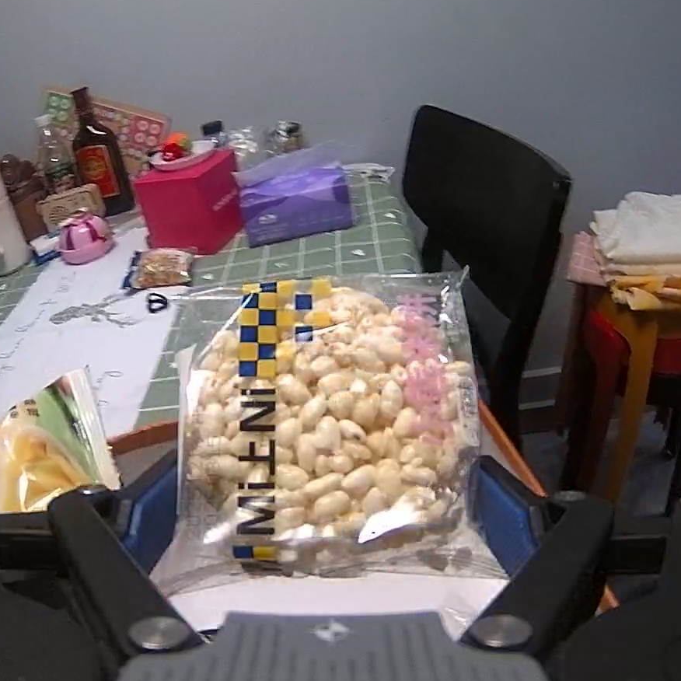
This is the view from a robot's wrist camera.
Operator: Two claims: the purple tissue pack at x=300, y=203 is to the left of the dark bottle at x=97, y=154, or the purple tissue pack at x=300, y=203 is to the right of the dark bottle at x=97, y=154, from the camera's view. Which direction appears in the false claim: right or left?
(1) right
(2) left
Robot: 2
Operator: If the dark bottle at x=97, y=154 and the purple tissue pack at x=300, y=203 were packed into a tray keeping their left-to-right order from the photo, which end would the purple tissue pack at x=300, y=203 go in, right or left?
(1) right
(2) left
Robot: 1
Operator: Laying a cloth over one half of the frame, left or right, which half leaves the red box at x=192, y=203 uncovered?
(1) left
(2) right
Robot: 2
